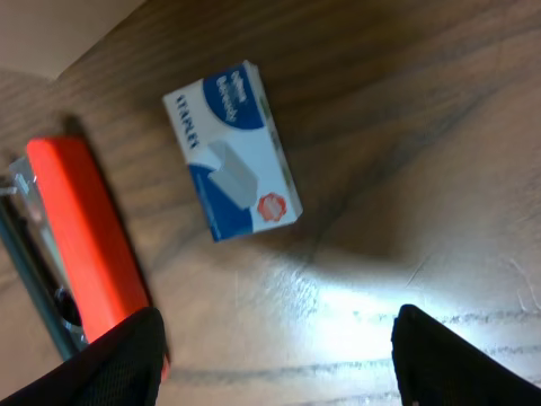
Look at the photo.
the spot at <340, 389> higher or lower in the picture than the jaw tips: lower
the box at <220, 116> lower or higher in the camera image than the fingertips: higher
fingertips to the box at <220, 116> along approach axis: 1.6 inches
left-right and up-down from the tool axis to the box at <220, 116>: left by 0.7 inches / up by 1.9 inches
